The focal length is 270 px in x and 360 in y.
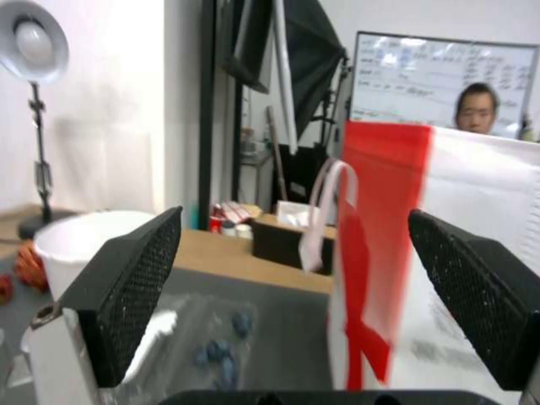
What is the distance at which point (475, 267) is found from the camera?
3.21 inches

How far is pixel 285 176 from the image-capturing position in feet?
8.956

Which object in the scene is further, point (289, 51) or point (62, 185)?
point (289, 51)

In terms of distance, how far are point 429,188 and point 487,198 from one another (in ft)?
0.123

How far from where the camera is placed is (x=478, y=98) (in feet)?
4.758

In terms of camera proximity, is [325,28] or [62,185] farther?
[325,28]

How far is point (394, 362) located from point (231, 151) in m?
1.296

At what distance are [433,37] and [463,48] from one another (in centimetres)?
23.9

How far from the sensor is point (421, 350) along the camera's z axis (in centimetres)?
18.2

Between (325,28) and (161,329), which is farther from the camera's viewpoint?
(325,28)

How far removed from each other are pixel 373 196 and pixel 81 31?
0.947 meters

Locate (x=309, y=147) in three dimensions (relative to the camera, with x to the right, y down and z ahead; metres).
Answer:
(0.388, -0.417, 2.590)

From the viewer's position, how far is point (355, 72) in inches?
90.78

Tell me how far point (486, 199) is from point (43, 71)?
2.538 feet

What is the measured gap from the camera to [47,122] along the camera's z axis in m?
0.881

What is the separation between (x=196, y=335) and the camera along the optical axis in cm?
46.5

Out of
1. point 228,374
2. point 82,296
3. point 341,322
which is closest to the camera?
point 82,296

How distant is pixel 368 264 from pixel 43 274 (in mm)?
625

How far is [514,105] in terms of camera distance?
216.7 centimetres

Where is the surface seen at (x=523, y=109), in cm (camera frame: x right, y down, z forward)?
(206.8, -58.8, 216.5)

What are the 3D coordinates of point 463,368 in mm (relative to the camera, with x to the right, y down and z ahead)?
(134, 84, 186)

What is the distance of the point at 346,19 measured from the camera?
2.283m

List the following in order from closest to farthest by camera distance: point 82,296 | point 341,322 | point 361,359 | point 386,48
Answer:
point 82,296 → point 361,359 → point 341,322 → point 386,48
